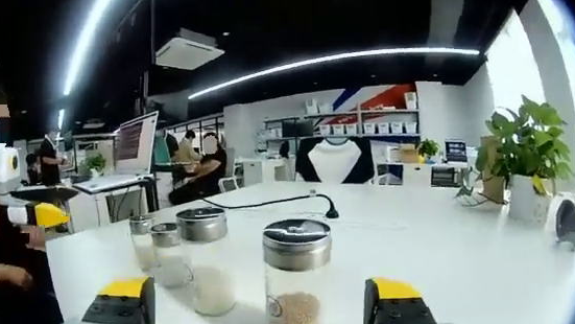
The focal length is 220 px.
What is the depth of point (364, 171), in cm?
110.3
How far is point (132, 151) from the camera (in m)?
0.80
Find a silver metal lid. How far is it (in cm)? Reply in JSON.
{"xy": [165, 232], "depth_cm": 26.1}
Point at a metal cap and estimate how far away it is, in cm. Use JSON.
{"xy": [297, 245], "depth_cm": 14.7}
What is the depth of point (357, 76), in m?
4.45
